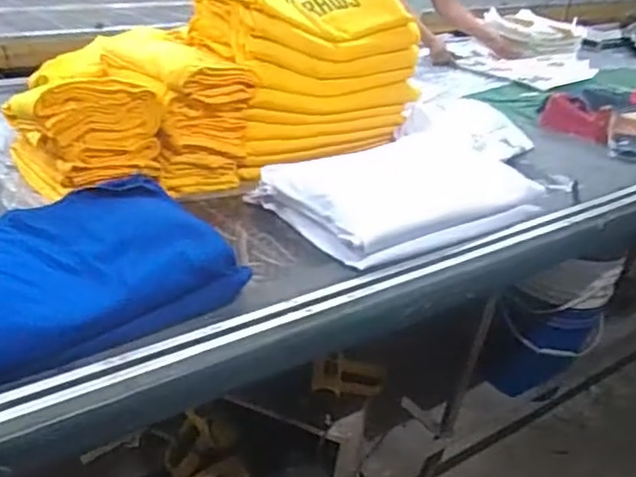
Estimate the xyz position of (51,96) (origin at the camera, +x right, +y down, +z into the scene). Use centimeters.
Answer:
(-53.4, -28.4, 122.4)

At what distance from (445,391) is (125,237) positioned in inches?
37.42

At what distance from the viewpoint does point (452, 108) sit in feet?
6.462

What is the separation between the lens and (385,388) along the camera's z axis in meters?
1.694

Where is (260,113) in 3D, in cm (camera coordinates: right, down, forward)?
(-14.4, -29.9, 154.1)

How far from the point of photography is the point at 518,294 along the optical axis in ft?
6.551

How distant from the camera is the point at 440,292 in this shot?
1300mm

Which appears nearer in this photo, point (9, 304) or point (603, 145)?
point (9, 304)

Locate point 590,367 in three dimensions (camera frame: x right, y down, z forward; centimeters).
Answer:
(91.9, 44.9, 233.3)

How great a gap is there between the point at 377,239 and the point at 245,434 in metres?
0.704

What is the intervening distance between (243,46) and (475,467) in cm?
144.4

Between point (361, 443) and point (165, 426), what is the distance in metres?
0.559

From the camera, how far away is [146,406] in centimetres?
94.1

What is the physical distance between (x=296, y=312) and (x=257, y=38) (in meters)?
0.742

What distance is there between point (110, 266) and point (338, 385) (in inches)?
30.86

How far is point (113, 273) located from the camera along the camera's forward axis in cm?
96.3

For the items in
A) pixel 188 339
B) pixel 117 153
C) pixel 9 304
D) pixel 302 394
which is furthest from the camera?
pixel 302 394

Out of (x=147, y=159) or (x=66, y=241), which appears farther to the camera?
(x=147, y=159)

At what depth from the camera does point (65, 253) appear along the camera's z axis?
97.5cm

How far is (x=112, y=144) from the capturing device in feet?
4.352

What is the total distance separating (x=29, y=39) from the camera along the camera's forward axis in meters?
2.559

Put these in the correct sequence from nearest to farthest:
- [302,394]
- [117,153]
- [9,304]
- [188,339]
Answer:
1. [9,304]
2. [188,339]
3. [117,153]
4. [302,394]
